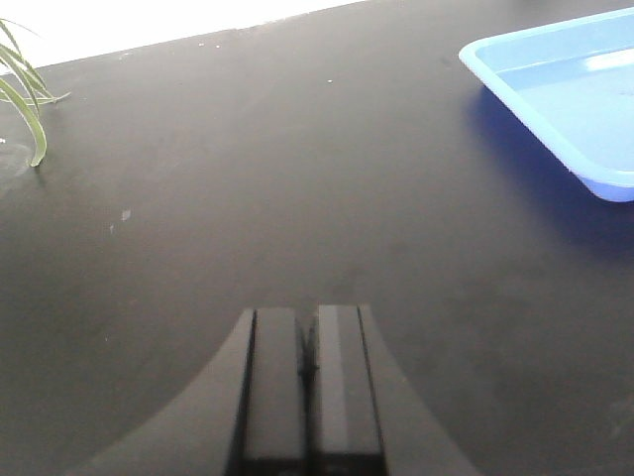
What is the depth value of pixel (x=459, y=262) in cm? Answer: 29.4 centimeters
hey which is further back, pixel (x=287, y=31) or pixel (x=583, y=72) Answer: Pixel (x=287, y=31)
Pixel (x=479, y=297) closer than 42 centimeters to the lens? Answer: Yes
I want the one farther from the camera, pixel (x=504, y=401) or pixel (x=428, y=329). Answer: Pixel (x=428, y=329)
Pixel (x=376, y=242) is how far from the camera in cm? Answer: 32.2 centimeters
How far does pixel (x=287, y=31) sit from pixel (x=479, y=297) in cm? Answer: 56.9 centimeters
